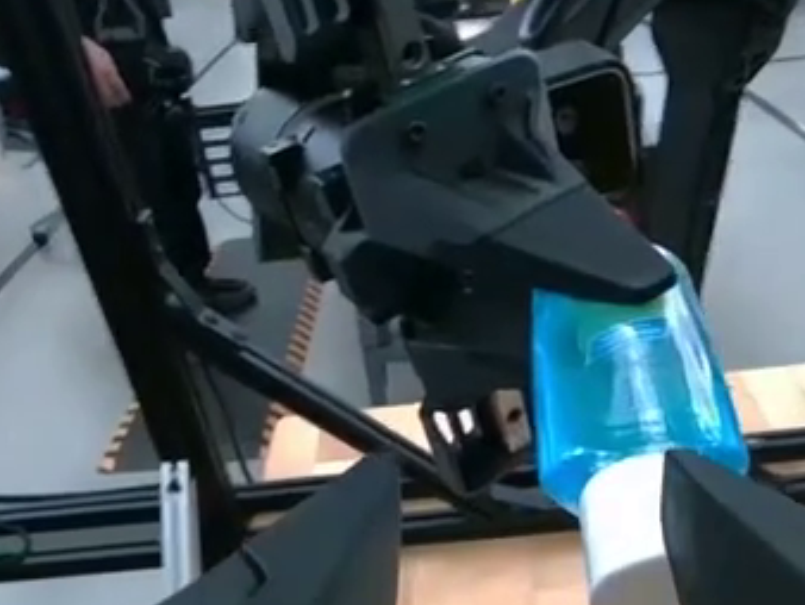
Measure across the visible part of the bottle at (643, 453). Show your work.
True span ≈ 3.6 cm
Endpoints: (541, 487), (738, 423)
Apparent span = √((738 − 541)² + (487 − 423)²) = 207 px
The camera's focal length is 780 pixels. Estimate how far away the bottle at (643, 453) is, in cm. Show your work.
Distance from the camera = focal length × true span ÷ apparent span = 780 × 3.6 ÷ 207 = 13.6 cm
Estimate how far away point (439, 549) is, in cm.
61.8
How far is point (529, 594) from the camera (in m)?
0.57
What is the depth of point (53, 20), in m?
0.41
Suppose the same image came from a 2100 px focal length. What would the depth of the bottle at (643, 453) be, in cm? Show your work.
Distance from the camera = focal length × true span ÷ apparent span = 2100 × 3.6 ÷ 207 = 36.5 cm
